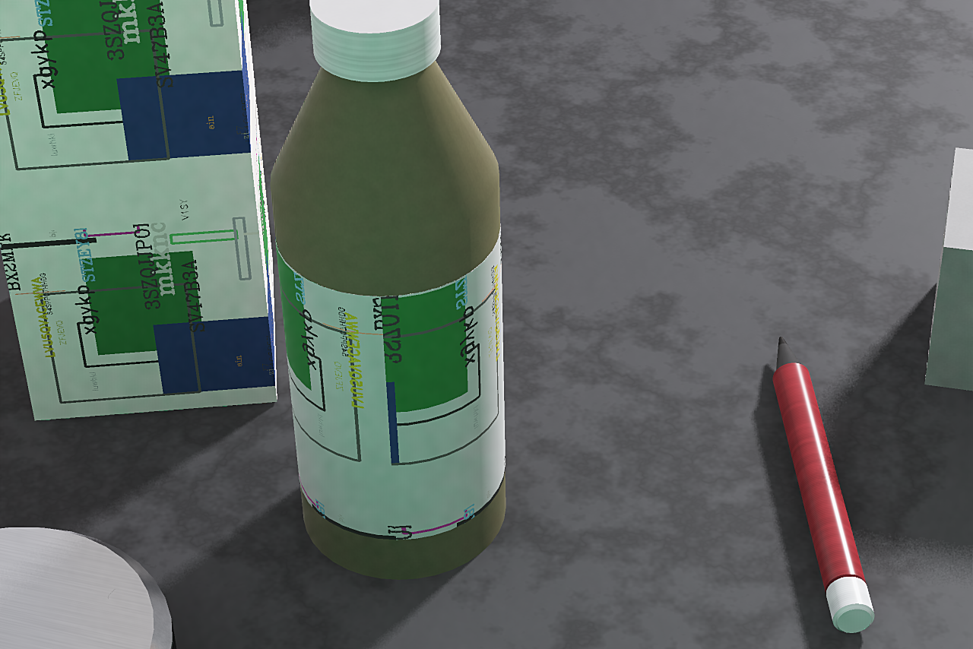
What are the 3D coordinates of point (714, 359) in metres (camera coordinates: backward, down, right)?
(-0.652, 0.011, 0.069)

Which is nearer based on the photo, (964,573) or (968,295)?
(964,573)

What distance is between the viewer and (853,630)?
0.56 metres

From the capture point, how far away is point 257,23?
0.81 m

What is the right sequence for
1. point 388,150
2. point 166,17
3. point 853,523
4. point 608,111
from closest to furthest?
point 388,150, point 166,17, point 853,523, point 608,111

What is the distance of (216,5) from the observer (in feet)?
1.82

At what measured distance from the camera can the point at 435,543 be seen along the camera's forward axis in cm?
57.6

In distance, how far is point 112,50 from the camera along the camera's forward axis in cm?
56.1

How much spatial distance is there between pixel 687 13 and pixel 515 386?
22.4 cm

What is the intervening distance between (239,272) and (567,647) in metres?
0.14

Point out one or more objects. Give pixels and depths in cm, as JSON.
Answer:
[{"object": "pen", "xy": [822, 495], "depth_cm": 58.9}]

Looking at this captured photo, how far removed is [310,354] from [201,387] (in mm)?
98

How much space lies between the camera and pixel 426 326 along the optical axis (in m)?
0.53

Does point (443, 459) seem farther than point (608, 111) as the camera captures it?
No

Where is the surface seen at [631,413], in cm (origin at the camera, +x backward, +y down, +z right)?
(-63.3, 2.6, 4.2)

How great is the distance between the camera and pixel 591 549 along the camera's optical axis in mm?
590

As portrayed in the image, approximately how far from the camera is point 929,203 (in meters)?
0.71

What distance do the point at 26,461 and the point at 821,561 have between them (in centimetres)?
22.7
